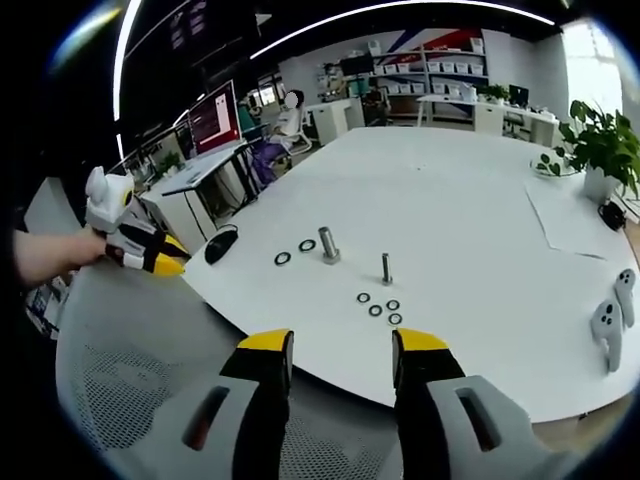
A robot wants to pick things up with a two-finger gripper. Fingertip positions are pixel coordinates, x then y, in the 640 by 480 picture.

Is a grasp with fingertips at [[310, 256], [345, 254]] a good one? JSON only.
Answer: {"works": false, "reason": "misses"}

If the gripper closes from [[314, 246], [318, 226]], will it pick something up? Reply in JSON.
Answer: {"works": false, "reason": "slips"}

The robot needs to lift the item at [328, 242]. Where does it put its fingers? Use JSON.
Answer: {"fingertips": [[315, 239], [341, 246]]}

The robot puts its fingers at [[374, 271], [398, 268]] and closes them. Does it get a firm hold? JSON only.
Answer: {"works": true}

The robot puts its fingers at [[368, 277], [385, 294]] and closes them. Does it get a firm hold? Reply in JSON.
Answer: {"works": false, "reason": "misses"}

